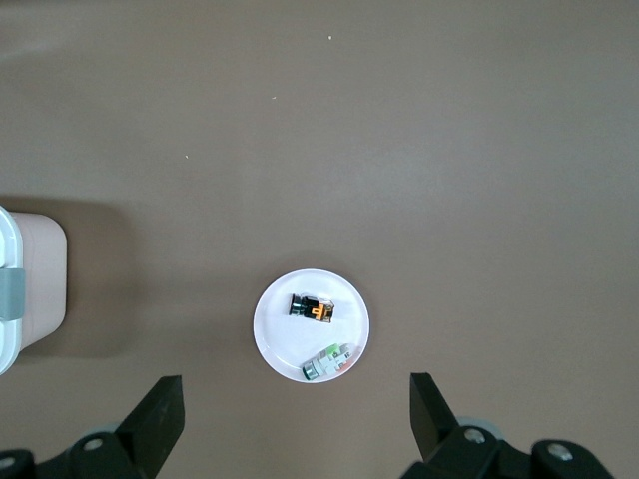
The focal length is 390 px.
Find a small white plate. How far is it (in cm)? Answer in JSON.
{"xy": [287, 339], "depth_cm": 63.0}
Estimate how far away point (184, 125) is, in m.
0.613
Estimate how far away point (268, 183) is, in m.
0.619
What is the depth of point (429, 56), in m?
0.603
